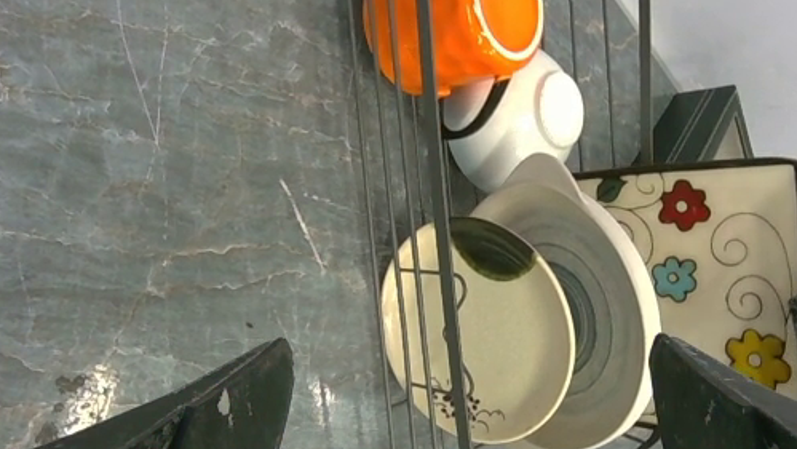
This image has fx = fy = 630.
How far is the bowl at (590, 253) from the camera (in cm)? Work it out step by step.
Real size ≈ 18.3 cm
Edge pixels: (550, 157), (594, 448)
Apparent size = √((594 - 550)² + (448 - 157)²) = 294 px
Depth = focal length × real size / apparent size = 630 × 18.3 / 294 = 39.2 cm
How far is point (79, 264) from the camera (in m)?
0.308
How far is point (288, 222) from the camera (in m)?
0.394
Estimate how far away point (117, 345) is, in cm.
32.3
